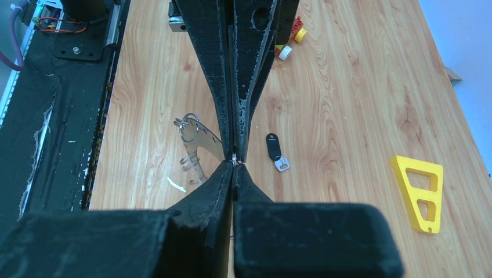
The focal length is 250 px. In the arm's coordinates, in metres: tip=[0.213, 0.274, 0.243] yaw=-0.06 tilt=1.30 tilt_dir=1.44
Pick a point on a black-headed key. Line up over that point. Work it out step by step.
Black-headed key: pixel (272, 146)
Spot straight below the gripper: (201, 213)
Offset right in the picture ≈ 0.109 m
Offset up in the picture ≈ 0.107 m
Picture right, in the arm's axes = (cos(yaw), sin(yaw)) = (cos(-0.06), sin(-0.06)) = (0.998, -0.060)
Picture up, in the arm's axes = (-sin(yaw), cos(yaw)) = (0.060, 0.998)
Move = offset right × picture right + offset up × picture up = 0.109 × (0.998, -0.060) + 0.107 × (0.060, 0.998) = (0.115, 0.100) m
Goal = tip + move = (0.213, 0.274) + (0.115, 0.100) = (0.328, 0.374) m
Length of the move = √(0.115² + 0.100²) = 0.152 m
Lined up already (within 0.02 m)? 0.152 ≥ 0.02, so no
